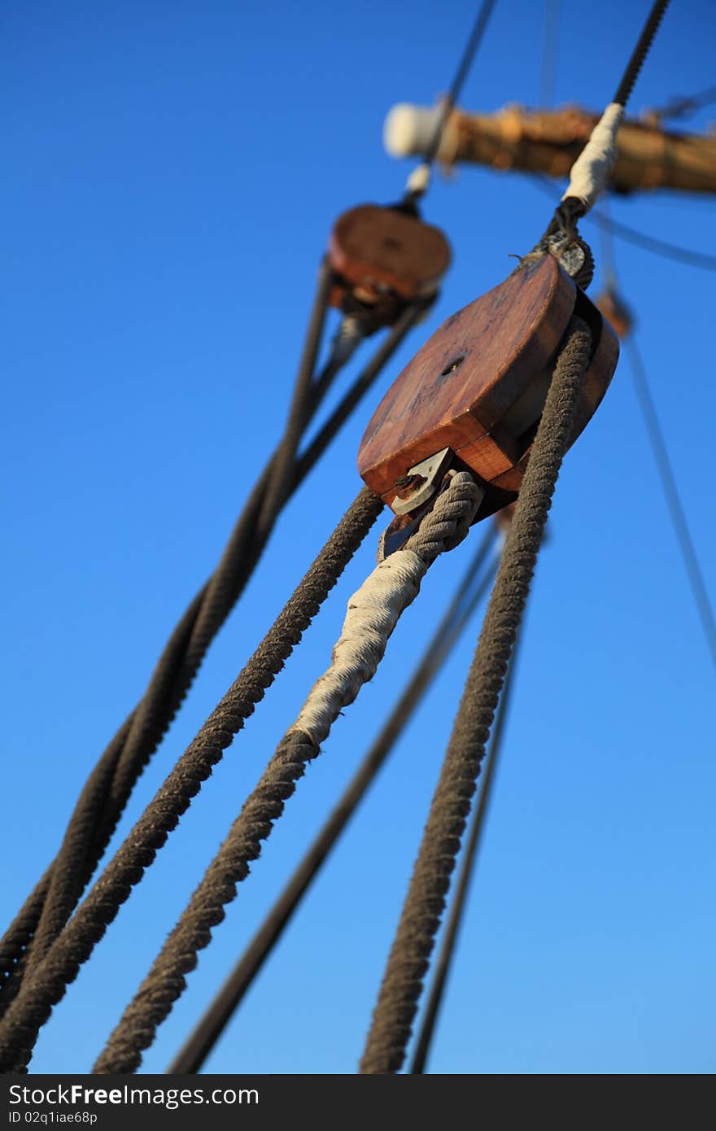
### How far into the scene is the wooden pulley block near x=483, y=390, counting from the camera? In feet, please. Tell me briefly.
4.5 ft, roughly.

